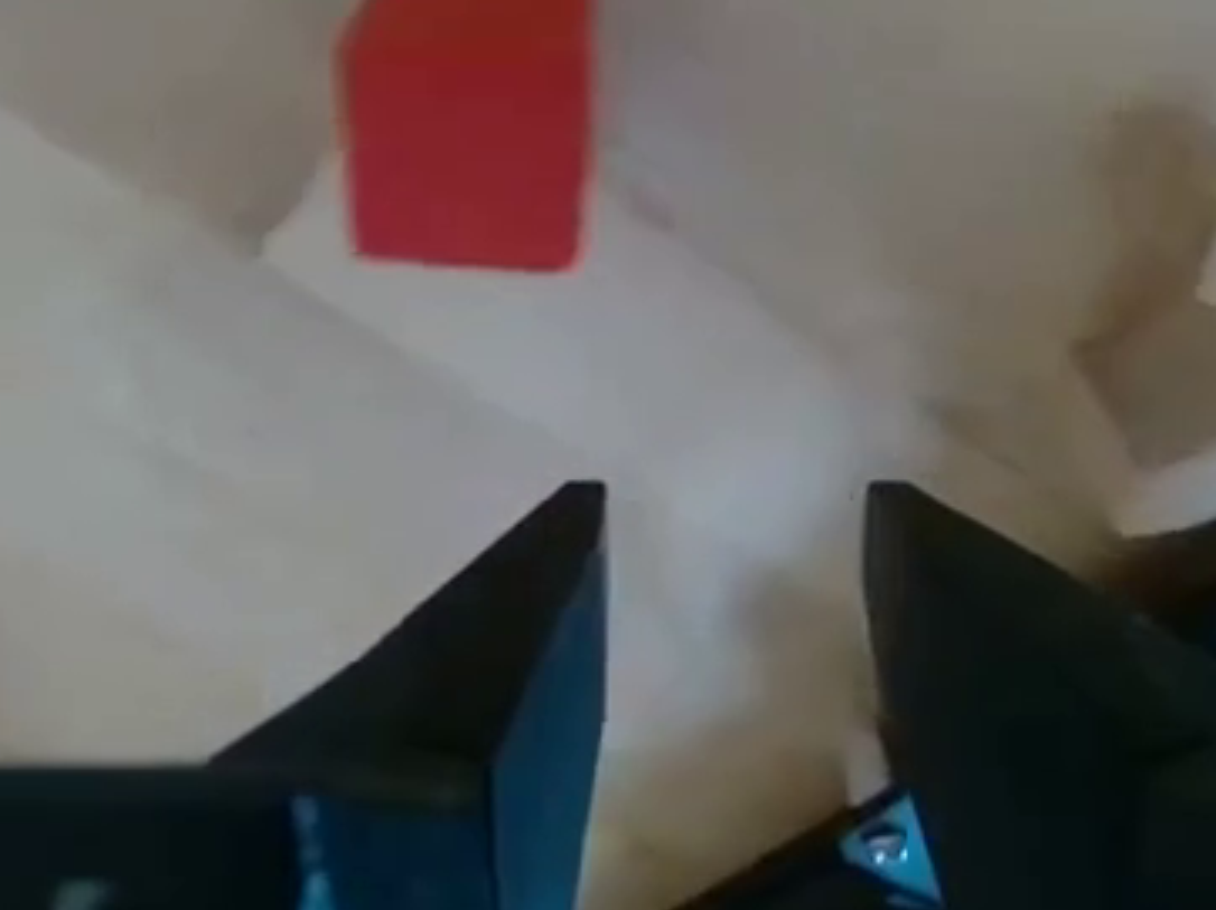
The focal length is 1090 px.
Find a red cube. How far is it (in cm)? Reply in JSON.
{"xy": [471, 35], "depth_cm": 12.9}
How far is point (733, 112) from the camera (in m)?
0.16
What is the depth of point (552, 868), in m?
0.08
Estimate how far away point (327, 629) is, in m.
0.23
